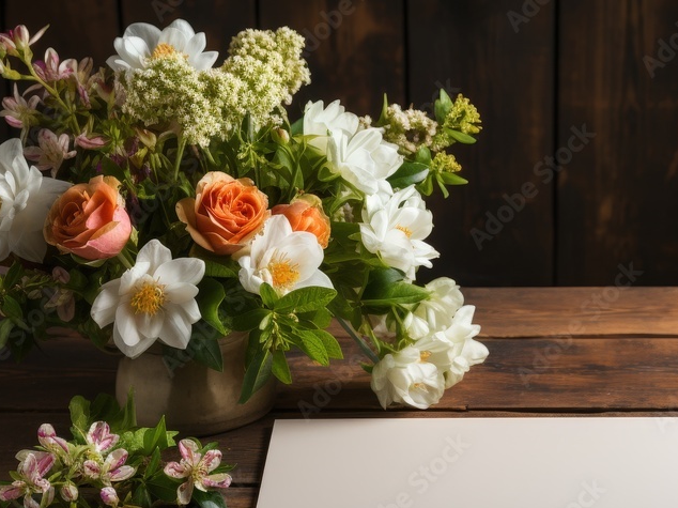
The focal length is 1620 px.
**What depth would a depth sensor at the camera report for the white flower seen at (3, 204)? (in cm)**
Looks like 108.5 centimeters.

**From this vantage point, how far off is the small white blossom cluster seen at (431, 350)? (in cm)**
122.1 centimeters from the camera.

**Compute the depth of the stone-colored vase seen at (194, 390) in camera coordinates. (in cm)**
Roughly 118.7 centimeters from the viewpoint.

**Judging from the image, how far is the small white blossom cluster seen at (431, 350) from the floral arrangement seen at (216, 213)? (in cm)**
Best guess: 22.0 centimeters.

